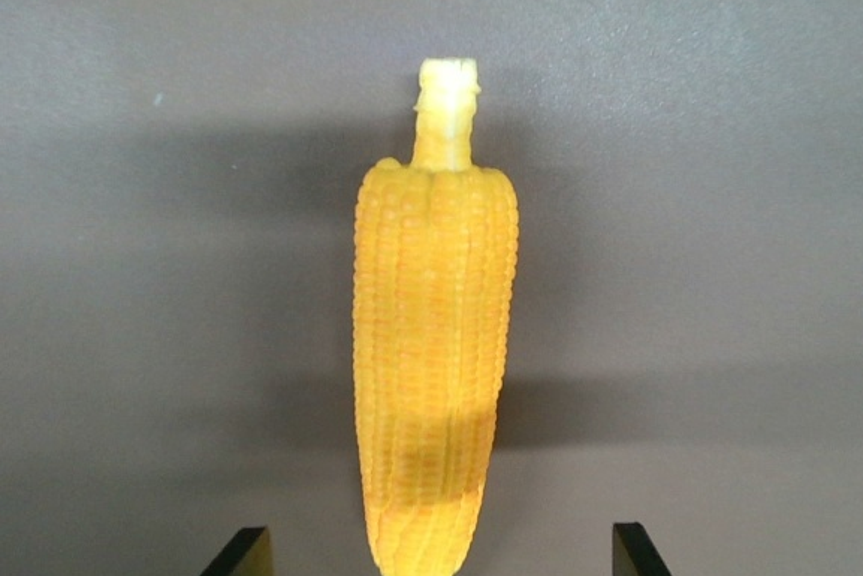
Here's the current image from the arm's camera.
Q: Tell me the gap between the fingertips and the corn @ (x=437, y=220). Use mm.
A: 89 mm.
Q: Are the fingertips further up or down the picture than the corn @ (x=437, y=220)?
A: Down.
